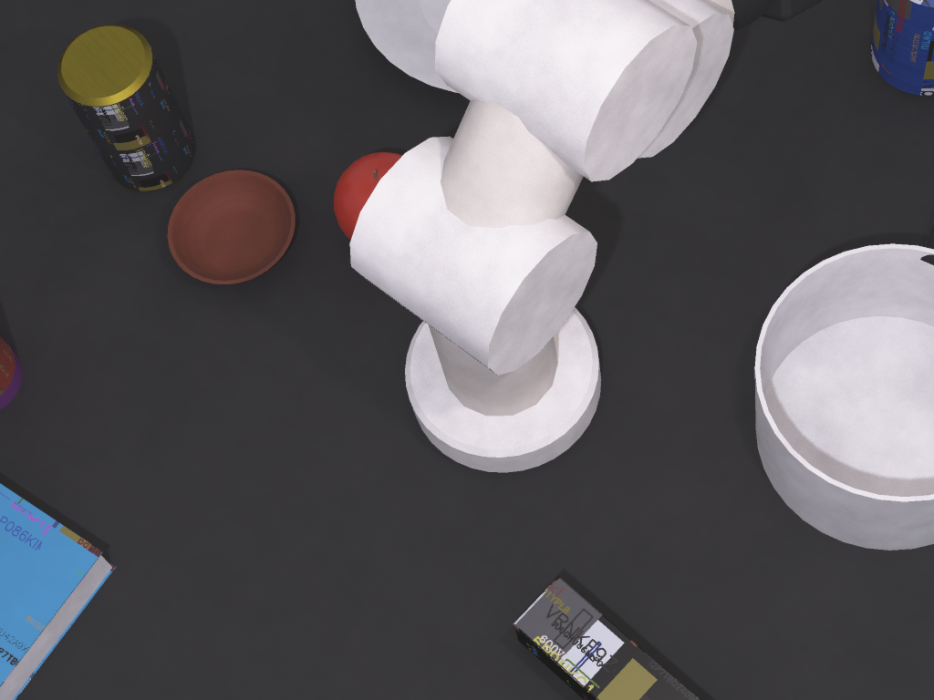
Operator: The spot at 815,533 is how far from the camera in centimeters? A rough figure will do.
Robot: The camera's distance to the spot at 815,533 comes out to 116 cm.
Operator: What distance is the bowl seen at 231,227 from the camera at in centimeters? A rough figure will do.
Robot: Looking through the camera, the bowl seen at 231,227 is about 130 cm away.
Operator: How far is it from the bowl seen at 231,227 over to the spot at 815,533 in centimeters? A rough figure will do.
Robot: A string stretched from the bowl seen at 231,227 to the spot at 815,533 would measure 46 cm.
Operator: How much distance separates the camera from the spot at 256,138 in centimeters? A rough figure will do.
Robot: The depth at the spot at 256,138 is 134 cm.
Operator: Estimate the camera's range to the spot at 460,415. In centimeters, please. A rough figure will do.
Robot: From the viewpoint of this photo, the spot at 460,415 is 119 cm away.
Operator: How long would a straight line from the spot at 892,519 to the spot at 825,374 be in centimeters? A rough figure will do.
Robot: Going straight from the spot at 892,519 to the spot at 825,374 covers 14 cm.
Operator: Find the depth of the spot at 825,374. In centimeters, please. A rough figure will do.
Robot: Along the camera's viewing axis, the spot at 825,374 is 120 cm out.
